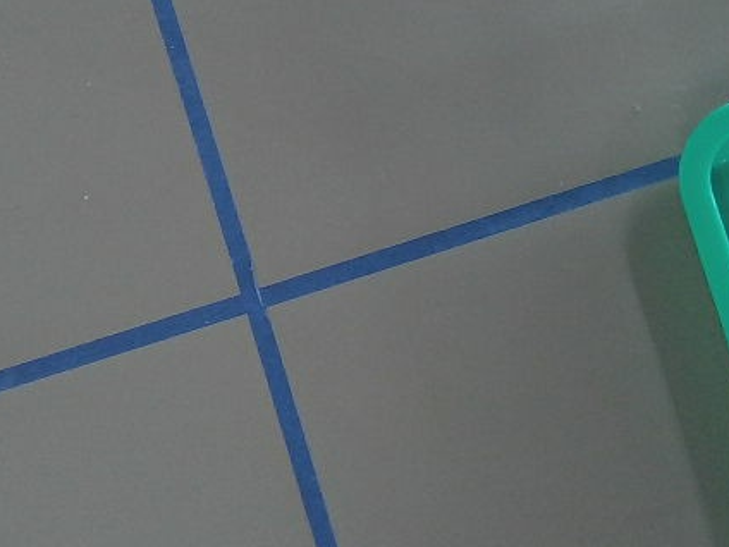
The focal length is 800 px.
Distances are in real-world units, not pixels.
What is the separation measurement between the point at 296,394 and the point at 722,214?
0.23 metres

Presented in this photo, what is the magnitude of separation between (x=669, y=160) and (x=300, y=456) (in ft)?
0.77

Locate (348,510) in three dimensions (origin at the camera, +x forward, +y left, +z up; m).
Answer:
(0.390, 0.008, -0.115)

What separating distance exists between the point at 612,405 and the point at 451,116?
0.16m

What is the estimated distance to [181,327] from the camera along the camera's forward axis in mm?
390

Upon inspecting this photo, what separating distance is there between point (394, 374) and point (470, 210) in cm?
8.9

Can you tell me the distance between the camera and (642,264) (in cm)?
40.2

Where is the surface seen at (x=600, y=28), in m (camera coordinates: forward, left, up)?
(0.407, -0.118, 0.123)

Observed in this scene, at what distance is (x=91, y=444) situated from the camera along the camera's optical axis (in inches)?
15.14

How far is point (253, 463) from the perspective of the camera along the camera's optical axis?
0.39 meters

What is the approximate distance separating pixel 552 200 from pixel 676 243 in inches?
2.51

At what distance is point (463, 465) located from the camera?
0.39m

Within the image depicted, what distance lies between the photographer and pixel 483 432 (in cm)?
39.5

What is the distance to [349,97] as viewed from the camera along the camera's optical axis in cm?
39.9

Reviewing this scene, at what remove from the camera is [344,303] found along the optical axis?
0.39 meters

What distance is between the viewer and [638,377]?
0.40 metres

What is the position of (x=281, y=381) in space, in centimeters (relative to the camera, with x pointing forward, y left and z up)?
(39.1, 4.1, -5.3)

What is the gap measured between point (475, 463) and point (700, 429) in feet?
0.36
